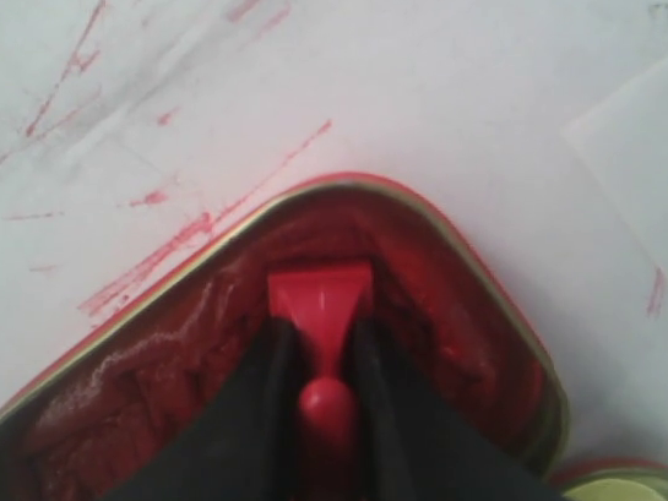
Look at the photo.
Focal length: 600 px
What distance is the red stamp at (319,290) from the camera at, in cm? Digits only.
11.6
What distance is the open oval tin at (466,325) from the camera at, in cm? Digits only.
13.6
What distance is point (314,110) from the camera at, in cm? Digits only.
13.4
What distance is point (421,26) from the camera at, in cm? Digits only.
12.9
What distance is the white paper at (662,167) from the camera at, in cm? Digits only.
13.6
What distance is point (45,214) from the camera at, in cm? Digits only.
14.3
